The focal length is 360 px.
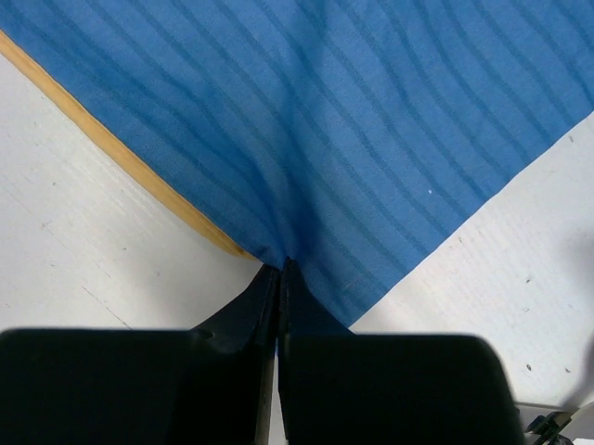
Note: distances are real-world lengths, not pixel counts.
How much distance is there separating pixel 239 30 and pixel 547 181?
14.9 cm

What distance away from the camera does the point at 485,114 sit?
15.1 cm

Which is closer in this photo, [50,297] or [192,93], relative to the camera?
[192,93]

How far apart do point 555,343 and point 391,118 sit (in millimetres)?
149

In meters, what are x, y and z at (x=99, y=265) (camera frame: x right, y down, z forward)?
(-0.094, 0.018, 0.171)

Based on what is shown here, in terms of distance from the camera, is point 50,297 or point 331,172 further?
point 50,297

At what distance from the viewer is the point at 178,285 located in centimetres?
17.5

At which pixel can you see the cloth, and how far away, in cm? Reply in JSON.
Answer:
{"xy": [325, 121], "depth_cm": 14.8}

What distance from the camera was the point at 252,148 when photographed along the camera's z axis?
0.491 ft

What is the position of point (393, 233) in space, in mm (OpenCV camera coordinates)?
(43, 2, 162)

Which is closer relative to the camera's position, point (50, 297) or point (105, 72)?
point (105, 72)

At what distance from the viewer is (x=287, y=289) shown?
0.107 m

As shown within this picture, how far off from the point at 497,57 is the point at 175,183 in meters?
0.141

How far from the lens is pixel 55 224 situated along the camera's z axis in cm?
16.5

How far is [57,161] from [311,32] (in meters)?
0.121

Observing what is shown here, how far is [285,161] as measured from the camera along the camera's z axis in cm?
15.1

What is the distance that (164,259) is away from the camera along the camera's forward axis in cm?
17.1

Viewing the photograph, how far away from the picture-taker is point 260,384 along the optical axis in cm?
6.1
